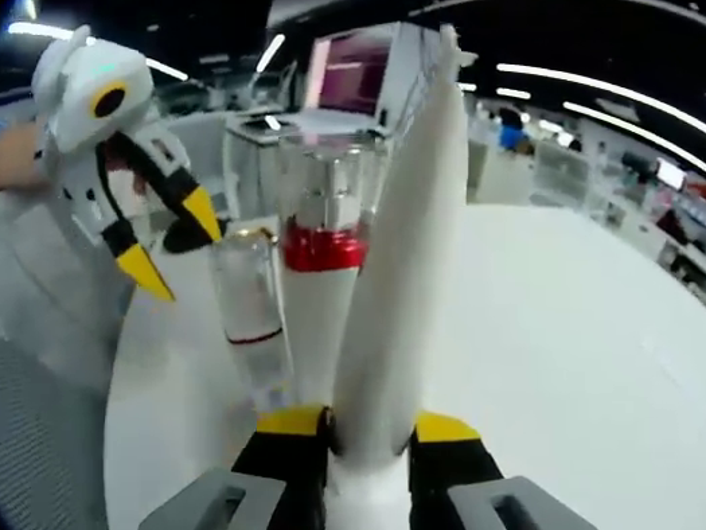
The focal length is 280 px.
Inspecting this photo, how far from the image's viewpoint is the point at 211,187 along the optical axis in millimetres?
1155

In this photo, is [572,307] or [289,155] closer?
[289,155]

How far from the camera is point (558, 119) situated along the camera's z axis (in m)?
3.143

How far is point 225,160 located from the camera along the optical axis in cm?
110.5

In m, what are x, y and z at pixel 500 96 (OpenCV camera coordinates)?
(2.344, -2.803, 3.604)

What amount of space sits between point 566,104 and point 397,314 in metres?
5.017

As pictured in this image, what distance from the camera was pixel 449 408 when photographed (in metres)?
0.182

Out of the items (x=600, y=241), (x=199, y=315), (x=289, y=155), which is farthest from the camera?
(x=600, y=241)

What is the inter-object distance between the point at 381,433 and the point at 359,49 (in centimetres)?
70.3

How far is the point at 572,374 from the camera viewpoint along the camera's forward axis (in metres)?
0.203

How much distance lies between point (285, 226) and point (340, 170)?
0.108ft

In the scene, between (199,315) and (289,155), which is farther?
(199,315)

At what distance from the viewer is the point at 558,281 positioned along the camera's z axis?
34.9 cm

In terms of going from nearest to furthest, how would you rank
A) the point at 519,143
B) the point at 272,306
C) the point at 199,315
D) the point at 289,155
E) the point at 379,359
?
the point at 379,359 → the point at 289,155 → the point at 272,306 → the point at 199,315 → the point at 519,143

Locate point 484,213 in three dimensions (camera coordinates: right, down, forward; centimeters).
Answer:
(28.1, -11.4, 56.1)

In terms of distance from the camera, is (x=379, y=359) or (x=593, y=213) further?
(x=593, y=213)

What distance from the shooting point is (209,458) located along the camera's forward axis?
134mm

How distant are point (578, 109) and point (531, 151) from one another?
2.278m

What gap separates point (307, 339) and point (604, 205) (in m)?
2.399

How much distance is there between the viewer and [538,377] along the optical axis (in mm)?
204

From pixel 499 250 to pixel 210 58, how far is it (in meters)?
4.833

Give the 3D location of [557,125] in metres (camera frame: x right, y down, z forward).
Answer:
(3.103, -2.224, 3.192)

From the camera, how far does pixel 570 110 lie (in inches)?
116.15
